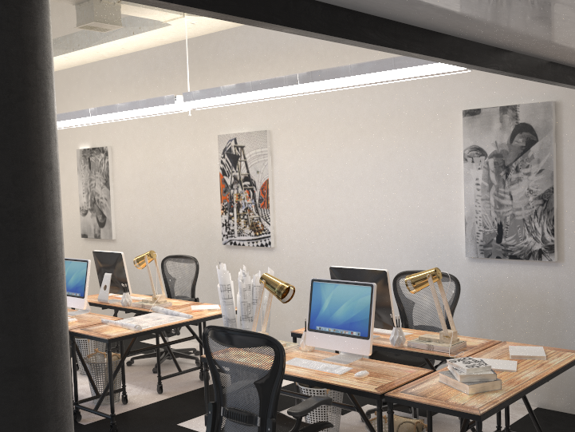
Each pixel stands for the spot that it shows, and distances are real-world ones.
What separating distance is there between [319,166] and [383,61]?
2.58 m

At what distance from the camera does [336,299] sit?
4.25 meters

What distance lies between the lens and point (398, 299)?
18.3 feet

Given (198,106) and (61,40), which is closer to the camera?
(198,106)

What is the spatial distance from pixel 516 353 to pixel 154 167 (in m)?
5.38

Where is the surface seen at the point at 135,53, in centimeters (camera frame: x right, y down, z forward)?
(-182, -196, 855)

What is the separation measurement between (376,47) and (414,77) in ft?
7.16

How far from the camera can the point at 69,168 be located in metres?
9.70

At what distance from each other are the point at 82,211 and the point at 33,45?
25.2ft

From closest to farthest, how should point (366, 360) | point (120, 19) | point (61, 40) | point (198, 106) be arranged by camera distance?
point (366, 360) → point (120, 19) → point (198, 106) → point (61, 40)

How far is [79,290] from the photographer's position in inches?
237

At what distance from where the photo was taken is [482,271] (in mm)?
5684

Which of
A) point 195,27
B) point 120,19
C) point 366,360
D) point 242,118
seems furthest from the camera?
point 242,118

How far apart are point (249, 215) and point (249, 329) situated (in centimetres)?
199

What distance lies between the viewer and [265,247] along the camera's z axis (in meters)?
7.30

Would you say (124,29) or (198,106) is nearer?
(198,106)

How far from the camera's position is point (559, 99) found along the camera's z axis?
5187 millimetres

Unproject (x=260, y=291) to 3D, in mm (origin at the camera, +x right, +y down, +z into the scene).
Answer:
(-173, 478, 4506)

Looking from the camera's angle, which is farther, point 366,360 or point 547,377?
point 366,360

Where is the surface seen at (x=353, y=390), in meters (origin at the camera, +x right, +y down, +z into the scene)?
(0.35, 0.91, 3.69)

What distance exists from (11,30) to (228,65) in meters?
5.60

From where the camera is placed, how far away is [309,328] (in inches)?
171

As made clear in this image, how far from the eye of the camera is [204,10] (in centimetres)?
156
